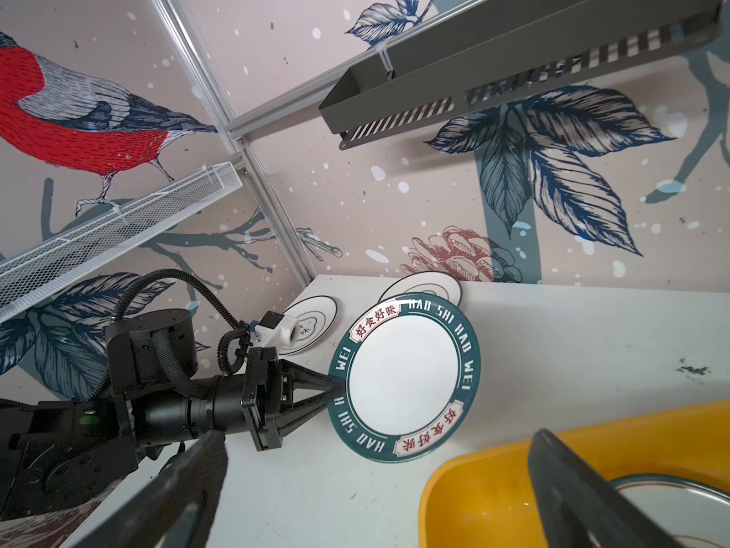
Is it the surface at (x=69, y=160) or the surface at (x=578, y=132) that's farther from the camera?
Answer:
the surface at (x=69, y=160)
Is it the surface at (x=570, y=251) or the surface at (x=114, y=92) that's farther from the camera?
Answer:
the surface at (x=114, y=92)
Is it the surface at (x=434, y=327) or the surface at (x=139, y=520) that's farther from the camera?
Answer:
the surface at (x=434, y=327)
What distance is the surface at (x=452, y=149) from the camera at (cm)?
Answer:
52.9 centimeters
